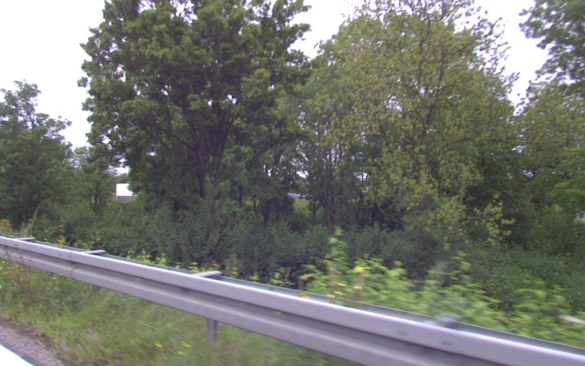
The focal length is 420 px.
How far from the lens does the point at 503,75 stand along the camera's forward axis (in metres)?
16.1

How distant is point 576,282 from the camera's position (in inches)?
931

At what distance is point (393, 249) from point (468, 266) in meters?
4.15

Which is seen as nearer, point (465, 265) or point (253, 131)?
point (253, 131)

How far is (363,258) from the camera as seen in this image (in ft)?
80.5

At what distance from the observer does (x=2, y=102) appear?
89.7 feet

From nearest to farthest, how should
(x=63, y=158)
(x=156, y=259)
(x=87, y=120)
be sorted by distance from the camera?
(x=87, y=120), (x=63, y=158), (x=156, y=259)

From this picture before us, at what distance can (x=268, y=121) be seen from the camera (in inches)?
402

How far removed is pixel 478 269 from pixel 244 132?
14077 millimetres

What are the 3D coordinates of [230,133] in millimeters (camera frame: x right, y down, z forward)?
(-1783, -1373, 11919)

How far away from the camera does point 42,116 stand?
29.5 metres

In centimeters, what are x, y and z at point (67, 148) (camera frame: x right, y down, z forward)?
(-1608, -243, 2850)

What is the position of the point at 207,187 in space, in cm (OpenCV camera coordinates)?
(-253, 12, 1232)

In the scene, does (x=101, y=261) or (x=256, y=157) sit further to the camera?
(x=101, y=261)

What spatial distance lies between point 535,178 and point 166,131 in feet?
135

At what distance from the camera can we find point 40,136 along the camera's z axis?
27060 millimetres

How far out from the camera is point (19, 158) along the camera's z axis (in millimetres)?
25991

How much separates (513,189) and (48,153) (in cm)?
3588

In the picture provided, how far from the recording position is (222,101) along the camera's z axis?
34.0 ft

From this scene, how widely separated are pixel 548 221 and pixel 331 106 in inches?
795

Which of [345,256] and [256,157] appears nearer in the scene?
[256,157]

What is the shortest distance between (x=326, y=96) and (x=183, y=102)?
10970 mm

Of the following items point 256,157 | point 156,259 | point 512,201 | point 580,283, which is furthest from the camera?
point 156,259
